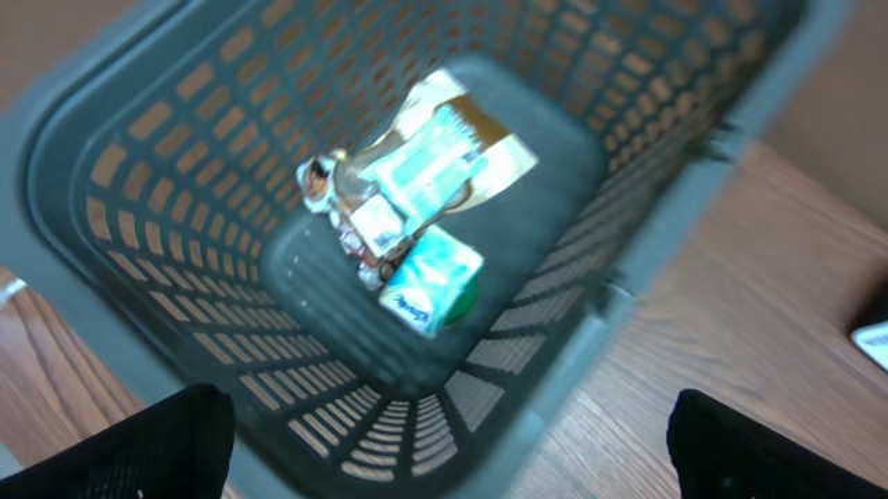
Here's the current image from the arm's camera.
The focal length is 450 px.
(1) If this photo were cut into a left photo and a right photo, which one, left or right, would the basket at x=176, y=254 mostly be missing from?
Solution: Right.
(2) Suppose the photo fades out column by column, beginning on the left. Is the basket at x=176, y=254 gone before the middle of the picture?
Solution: Yes.
